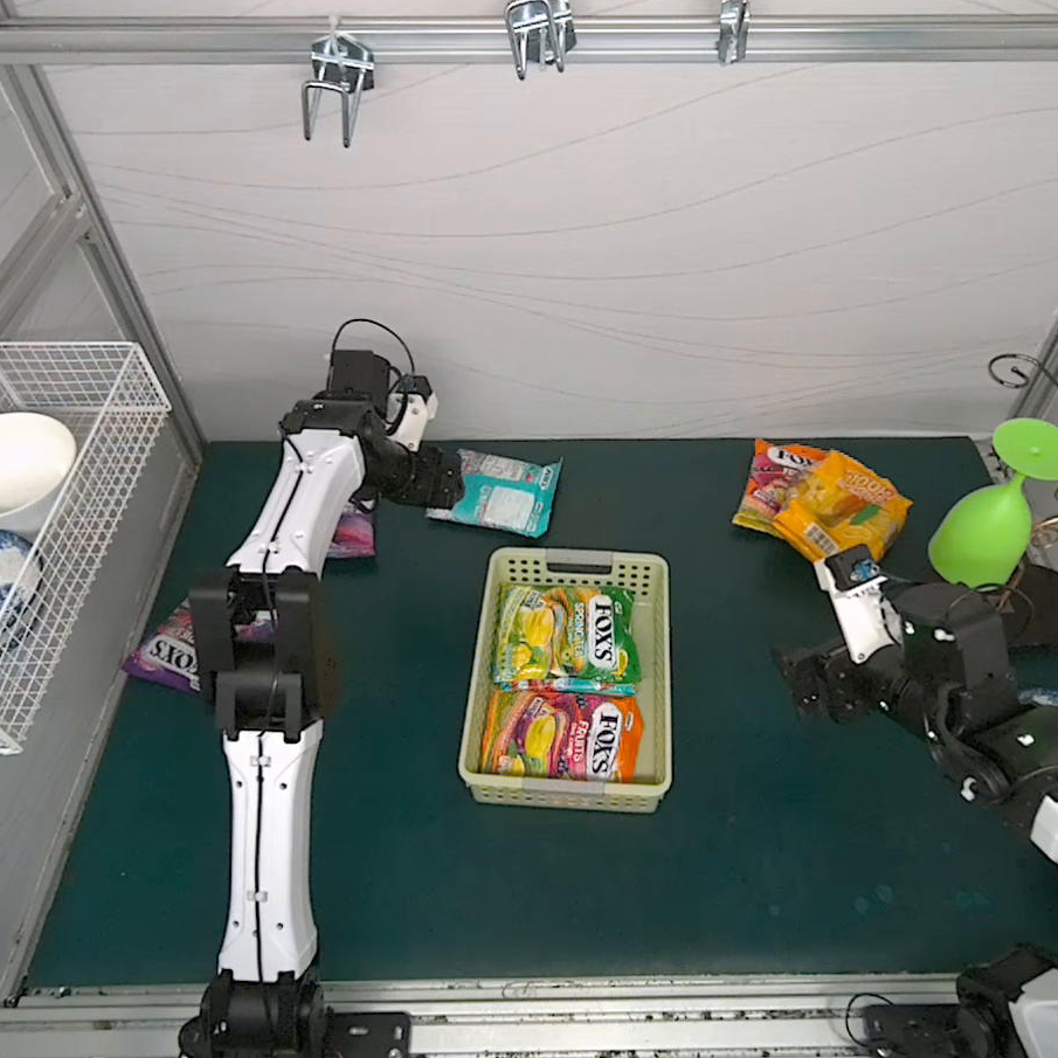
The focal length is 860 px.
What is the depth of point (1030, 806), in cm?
54.7
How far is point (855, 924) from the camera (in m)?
0.835
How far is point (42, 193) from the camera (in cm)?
92.0
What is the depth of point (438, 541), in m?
1.149
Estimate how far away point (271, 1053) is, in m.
0.658
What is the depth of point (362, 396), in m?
0.853
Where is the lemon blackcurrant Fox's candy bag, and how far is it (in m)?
(582, 735), 0.925 m
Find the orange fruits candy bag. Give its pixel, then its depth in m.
(776, 470), 1.196 m
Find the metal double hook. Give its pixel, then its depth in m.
(343, 62), 0.805 m
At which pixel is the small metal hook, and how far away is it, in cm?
(732, 43), 80.2 cm
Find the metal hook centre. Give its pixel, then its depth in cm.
(546, 23), 78.3 cm
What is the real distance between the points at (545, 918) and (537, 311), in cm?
72.1
